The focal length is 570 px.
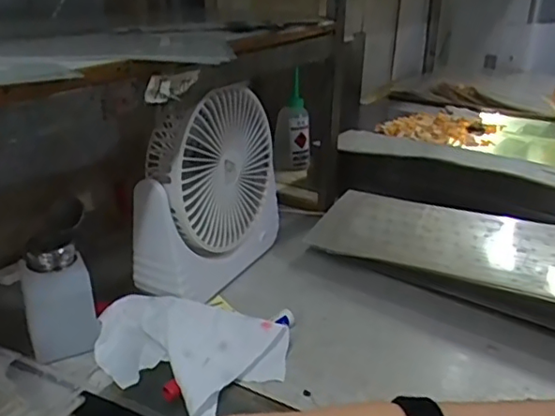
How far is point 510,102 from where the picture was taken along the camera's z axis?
1.505 metres

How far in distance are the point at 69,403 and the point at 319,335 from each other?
0.218m

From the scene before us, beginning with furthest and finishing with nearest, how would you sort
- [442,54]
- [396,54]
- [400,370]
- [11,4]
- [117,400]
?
1. [442,54]
2. [396,54]
3. [11,4]
4. [400,370]
5. [117,400]

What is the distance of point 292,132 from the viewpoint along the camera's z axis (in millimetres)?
948

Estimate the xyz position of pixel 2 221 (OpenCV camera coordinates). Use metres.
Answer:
(-0.324, 0.016, 0.675)

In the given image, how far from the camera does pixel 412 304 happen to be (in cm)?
57.5

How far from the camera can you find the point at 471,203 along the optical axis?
744 mm

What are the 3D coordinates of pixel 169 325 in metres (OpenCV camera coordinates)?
(-0.092, 0.100, 0.488)

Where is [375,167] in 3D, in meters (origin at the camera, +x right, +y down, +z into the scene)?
(0.136, -0.056, 0.794)

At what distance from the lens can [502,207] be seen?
721mm

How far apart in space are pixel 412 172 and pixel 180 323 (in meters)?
0.417

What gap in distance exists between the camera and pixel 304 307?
1.850 ft

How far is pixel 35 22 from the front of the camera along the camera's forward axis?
653mm

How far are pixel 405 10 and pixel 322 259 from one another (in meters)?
0.974

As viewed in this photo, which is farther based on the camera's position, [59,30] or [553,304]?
[59,30]

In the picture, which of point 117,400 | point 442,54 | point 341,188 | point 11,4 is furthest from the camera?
point 442,54

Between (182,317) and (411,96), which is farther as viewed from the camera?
(411,96)

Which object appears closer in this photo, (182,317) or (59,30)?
(182,317)

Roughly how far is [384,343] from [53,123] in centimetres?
34.0

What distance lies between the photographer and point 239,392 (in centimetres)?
46.1

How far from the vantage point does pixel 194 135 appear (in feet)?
1.703

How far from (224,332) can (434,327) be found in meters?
0.200

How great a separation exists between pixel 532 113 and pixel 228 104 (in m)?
1.139
